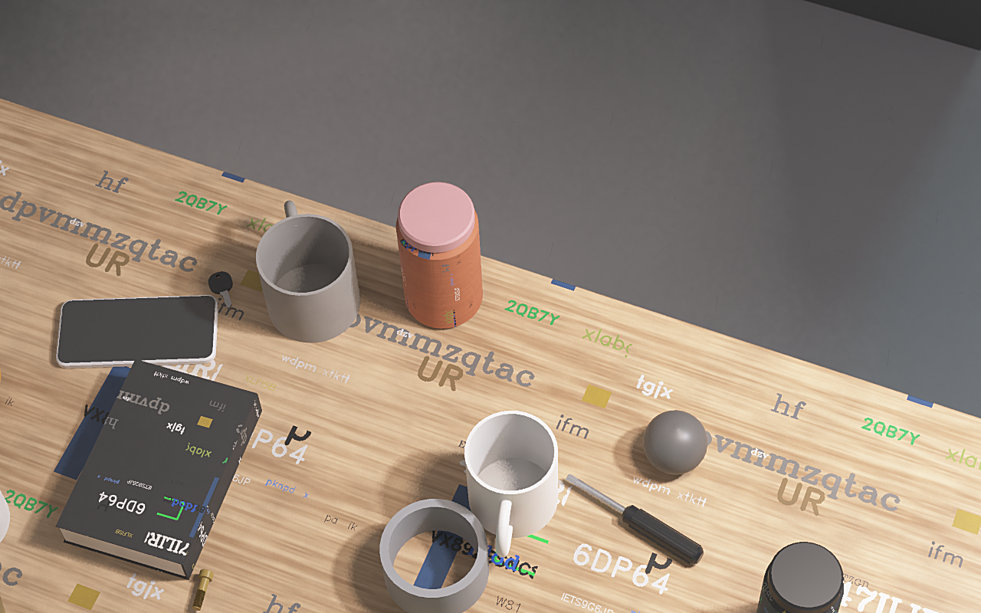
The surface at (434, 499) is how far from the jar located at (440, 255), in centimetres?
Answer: 21
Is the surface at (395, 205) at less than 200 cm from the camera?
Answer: No
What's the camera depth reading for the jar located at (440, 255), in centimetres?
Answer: 178
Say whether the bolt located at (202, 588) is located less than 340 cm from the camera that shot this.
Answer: Yes
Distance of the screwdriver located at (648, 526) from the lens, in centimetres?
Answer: 176
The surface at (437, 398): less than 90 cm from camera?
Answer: No
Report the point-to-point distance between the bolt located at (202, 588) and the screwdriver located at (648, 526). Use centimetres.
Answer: 39
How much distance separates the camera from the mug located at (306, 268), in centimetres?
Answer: 192
